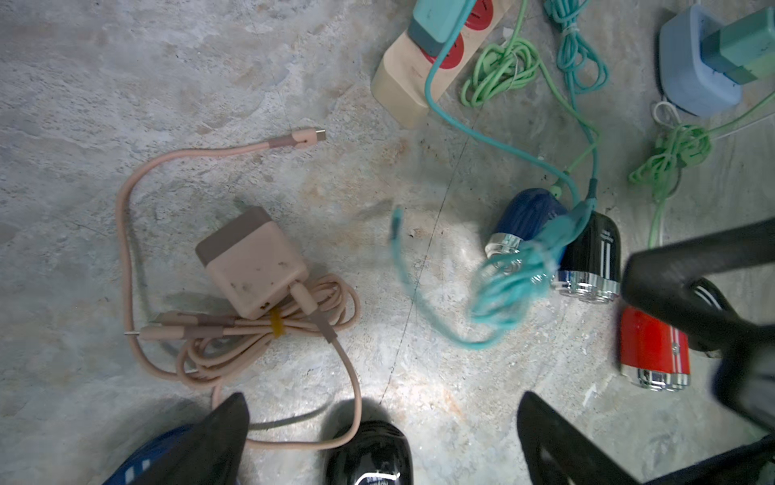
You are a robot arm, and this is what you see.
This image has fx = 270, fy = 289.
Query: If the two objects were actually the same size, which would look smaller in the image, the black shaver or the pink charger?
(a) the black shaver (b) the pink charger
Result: a
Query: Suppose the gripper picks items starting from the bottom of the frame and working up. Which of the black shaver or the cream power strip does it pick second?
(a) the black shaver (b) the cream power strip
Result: b
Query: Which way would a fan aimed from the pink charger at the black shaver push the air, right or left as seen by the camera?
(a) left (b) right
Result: b
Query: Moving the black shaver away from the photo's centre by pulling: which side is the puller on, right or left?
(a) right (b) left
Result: a
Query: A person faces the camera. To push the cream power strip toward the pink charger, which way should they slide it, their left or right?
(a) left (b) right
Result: b
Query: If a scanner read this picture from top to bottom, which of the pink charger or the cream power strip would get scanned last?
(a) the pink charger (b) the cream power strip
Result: a
